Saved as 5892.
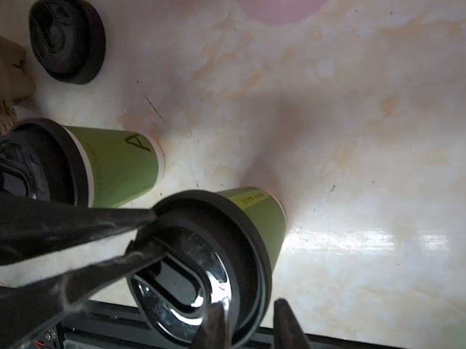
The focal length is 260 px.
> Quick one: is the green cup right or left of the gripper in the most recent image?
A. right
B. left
B
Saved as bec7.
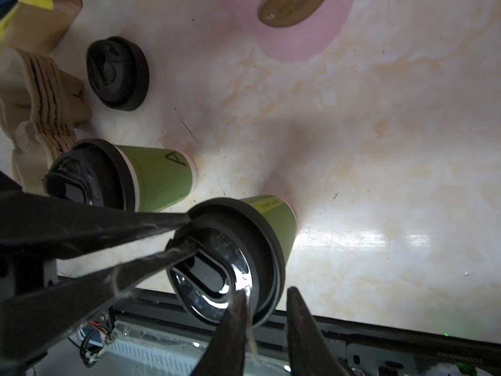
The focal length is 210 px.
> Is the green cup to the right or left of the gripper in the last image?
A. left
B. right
A
